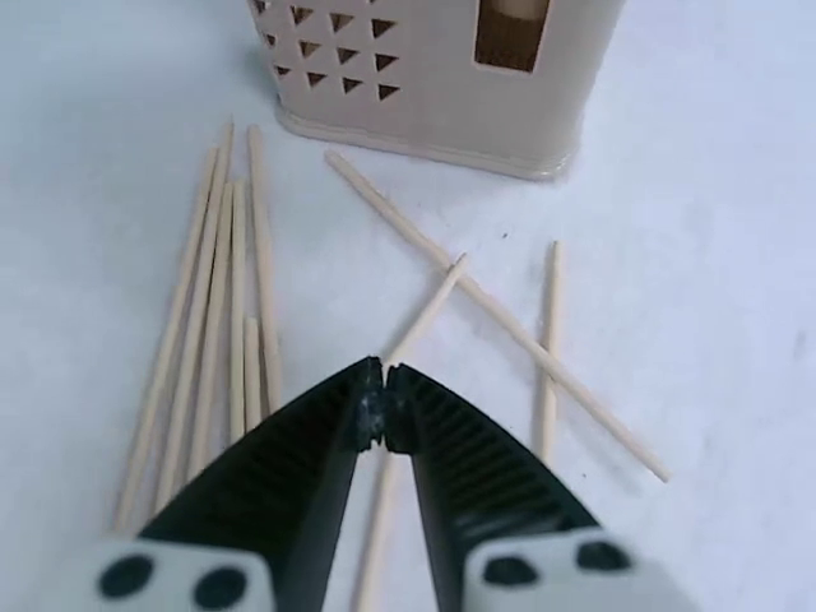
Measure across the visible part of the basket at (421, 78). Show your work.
Physical size ≈ 13.4 cm
Edge pixels: (277, 90), (590, 90)
Apparent size = 590 - 277 = 313 px
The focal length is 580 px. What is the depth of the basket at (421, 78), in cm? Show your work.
Depth = focal length × physical size / apparent size = 580 × 13.4 / 313 = 24.8 cm
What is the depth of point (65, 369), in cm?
23.8
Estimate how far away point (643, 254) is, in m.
0.248
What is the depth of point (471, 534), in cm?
8.4
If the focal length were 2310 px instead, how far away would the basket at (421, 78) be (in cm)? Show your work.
Depth = focal length × physical size / apparent size = 2310 × 13.4 / 313 = 98.9 cm
